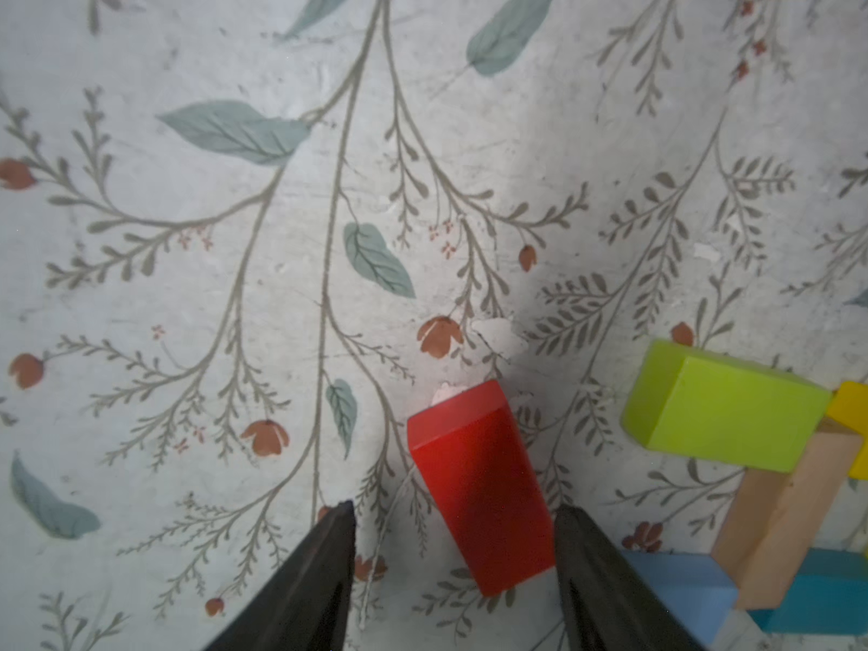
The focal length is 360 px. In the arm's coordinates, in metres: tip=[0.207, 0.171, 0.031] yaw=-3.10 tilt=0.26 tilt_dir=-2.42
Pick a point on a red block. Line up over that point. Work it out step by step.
Red block: pixel (480, 484)
Where the gripper would land: (456, 499)
Gap right in the image ≈ 0.007 m
Gap up in the image ≈ 0.005 m
Image right, in the arm's axes = (cos(yaw), sin(yaw)) = (cos(-3.10), sin(-3.10)) = (-0.999, -0.042)
Image up, in the arm's axes = (-sin(yaw), cos(yaw)) = (0.042, -0.999)
Move = gap right × image right + gap up × image up = 0.007 × (-0.999, -0.042) + 0.005 × (0.042, -0.999) = (-0.007, -0.005) m
Target = tip + move = (0.207, 0.171) + (-0.007, -0.005) = (0.200, 0.166) m
Distance to move = √((-0.007)² + (-0.005)²) = 0.009 m
Lined up to begin with (within 0.02 m)? 0.009 < 0.02, so yes
